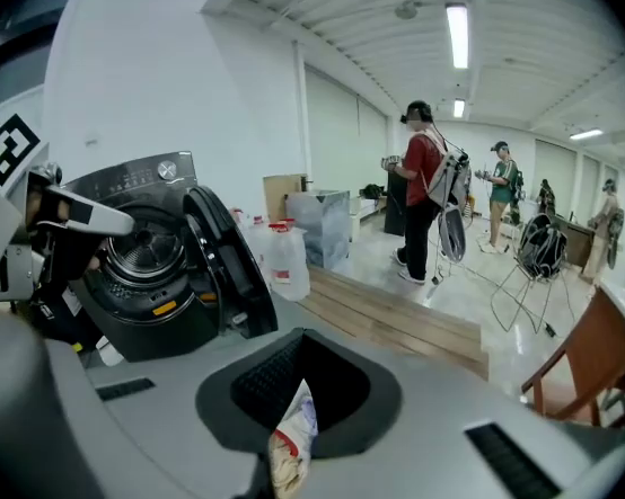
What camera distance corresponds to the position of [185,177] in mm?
510

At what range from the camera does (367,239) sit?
2774 millimetres

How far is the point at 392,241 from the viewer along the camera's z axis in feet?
8.600

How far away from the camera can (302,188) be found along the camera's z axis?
196.7 centimetres

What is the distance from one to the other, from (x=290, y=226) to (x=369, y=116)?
4.135 meters

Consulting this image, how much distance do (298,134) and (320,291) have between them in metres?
1.809

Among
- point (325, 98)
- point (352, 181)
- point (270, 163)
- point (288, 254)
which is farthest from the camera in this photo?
point (352, 181)

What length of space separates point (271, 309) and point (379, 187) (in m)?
4.672

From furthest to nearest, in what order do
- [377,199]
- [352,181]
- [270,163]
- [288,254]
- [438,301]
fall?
[377,199] → [352,181] → [270,163] → [438,301] → [288,254]

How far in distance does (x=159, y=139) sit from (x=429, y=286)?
2.636 metres

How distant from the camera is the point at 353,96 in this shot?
9.045 ft

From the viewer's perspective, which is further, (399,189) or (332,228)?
(399,189)

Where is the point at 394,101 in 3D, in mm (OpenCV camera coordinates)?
(2342, -4130, 3643)

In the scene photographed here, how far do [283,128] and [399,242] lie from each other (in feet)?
7.505

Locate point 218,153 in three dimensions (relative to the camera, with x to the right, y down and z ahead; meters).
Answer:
(-0.794, -0.821, 1.216)

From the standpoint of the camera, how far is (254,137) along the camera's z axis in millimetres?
1426

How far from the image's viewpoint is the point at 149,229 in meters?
0.475

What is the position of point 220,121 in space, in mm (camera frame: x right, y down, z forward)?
(-774, -1106, 1133)

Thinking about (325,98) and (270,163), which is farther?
(325,98)

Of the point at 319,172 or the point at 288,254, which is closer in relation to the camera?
the point at 288,254

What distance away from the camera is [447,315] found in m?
0.989

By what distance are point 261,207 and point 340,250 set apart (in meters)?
1.009

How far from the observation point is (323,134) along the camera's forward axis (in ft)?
7.776
